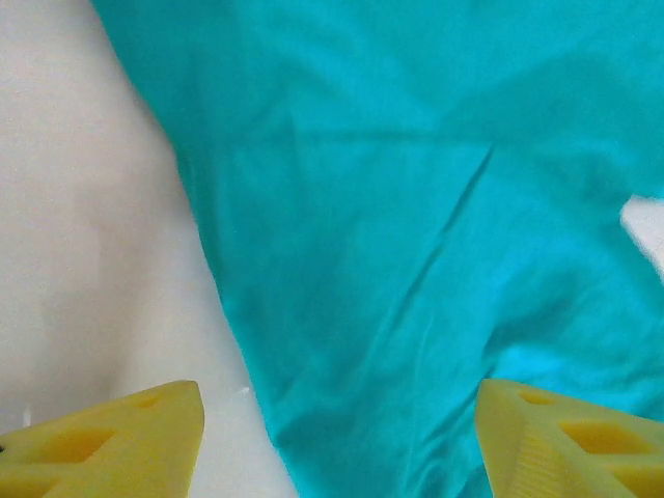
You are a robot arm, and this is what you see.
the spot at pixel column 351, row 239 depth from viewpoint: 122 mm
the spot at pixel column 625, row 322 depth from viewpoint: 170 mm
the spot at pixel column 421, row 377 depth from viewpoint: 140 mm
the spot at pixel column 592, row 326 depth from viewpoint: 164 mm
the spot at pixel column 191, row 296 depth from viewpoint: 109 mm
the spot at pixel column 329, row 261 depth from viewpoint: 121 mm
